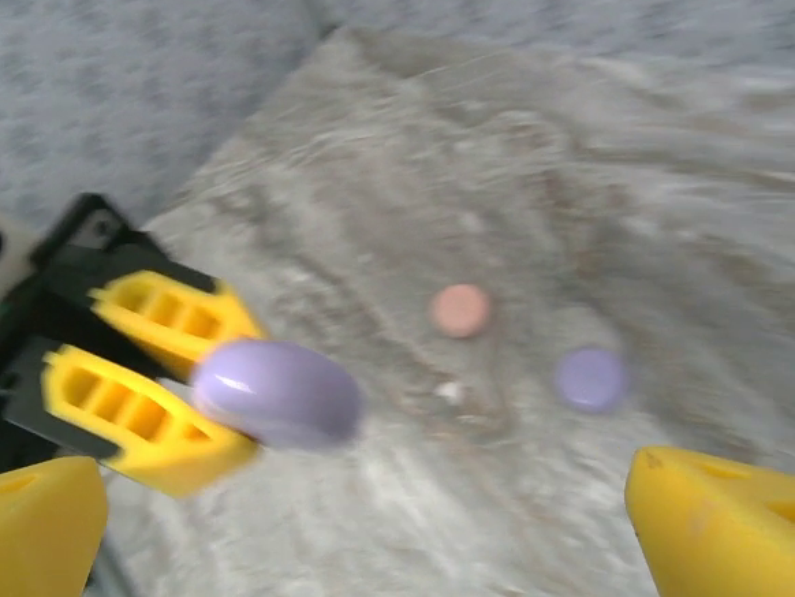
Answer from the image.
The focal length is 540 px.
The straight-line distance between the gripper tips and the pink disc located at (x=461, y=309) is fifteen inches.
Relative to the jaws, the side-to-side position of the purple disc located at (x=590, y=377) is seven inches to the right.
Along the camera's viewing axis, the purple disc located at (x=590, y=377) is fifteen inches out.
